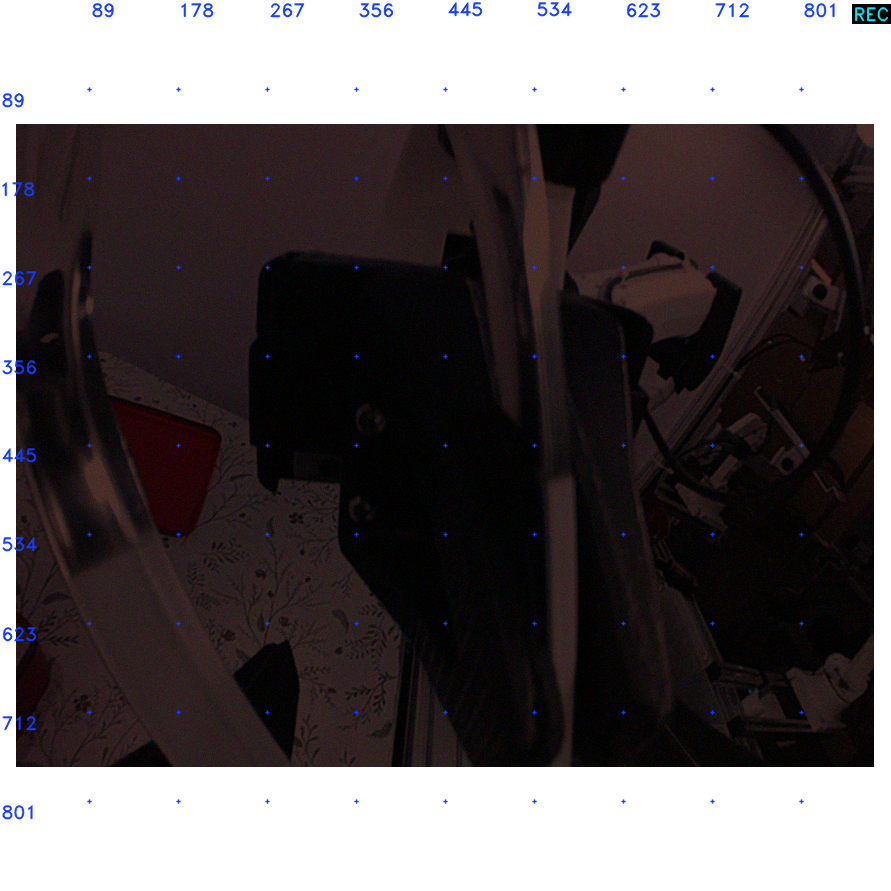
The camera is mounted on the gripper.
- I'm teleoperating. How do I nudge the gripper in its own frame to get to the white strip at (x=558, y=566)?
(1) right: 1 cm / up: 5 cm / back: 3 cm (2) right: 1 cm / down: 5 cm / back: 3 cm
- (1) right: 1 cm / up: 5 cm / back: 3 cm
